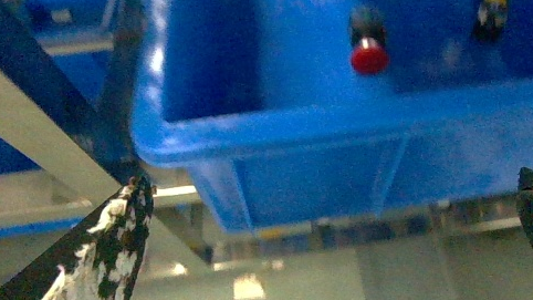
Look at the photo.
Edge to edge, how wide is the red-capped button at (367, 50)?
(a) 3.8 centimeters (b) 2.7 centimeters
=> a
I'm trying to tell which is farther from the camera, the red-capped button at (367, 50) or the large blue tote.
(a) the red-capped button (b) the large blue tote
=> a
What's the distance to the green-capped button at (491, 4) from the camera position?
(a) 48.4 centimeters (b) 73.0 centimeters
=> a
